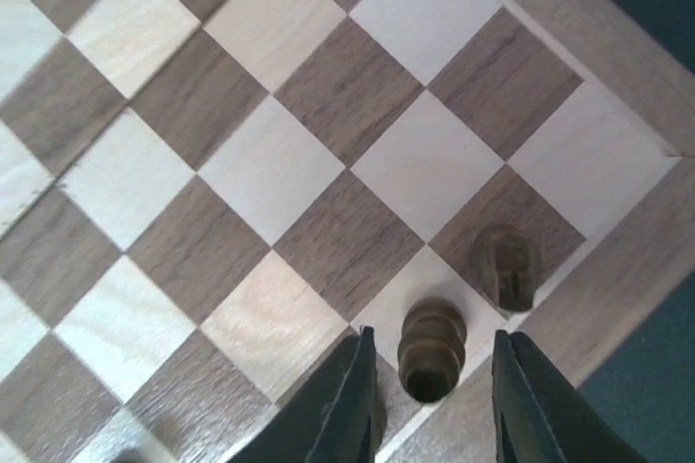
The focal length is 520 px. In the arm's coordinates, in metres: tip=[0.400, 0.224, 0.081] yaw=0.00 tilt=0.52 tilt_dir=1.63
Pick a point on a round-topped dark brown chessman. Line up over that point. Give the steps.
Round-topped dark brown chessman: at (432, 354)
Spot straight below the gripper: (436, 343)
Error right in the picture ≈ -0.001 m
Error up in the picture ≈ -0.002 m
Picture right, in the arm's axes = (cos(yaw), sin(yaw)) = (cos(0.00), sin(0.00)) = (1.000, 0.000)
Picture up, in the arm's axes = (-sin(yaw), cos(yaw)) = (0.000, 1.000)
Move = error right × picture right + error up × picture up = -0.001 × (1.000, 0.000) + (-0.002) × (0.000, 1.000) = (-0.001, -0.002) m
Target = tip + move = (0.400, 0.224) + (-0.001, -0.002) = (0.399, 0.222) m
Length of the move = √((-0.001)² + (-0.002)²) = 0.002 m
Lined up before the move (within 0.02 m)? 0.002 < 0.02, so yes
